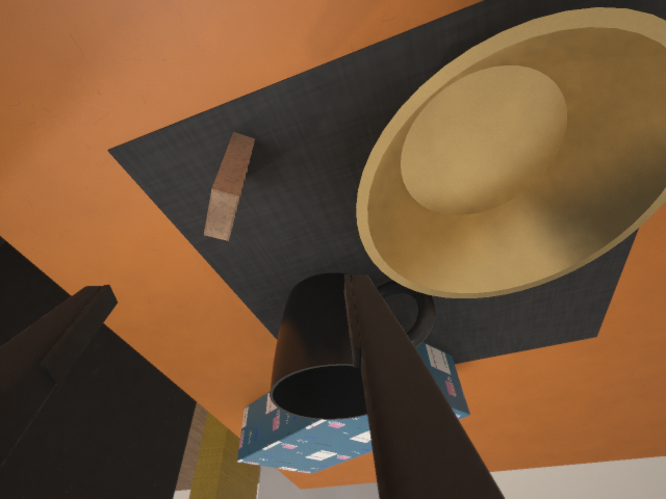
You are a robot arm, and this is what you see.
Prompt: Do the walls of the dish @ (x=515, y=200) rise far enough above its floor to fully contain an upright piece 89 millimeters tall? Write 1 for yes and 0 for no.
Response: 0

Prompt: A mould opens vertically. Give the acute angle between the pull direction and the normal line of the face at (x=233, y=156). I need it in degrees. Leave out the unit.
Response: 90

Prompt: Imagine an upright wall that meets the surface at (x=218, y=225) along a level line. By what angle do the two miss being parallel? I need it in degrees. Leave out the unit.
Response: 90

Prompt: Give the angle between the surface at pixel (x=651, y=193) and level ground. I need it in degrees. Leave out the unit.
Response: 64

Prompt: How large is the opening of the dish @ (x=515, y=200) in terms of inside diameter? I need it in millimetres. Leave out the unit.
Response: 129

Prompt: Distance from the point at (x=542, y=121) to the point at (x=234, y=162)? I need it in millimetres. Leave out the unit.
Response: 151

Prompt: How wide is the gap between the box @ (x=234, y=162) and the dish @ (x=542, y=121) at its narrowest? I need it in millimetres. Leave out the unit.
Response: 48

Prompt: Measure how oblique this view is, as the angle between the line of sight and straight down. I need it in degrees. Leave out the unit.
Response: 44

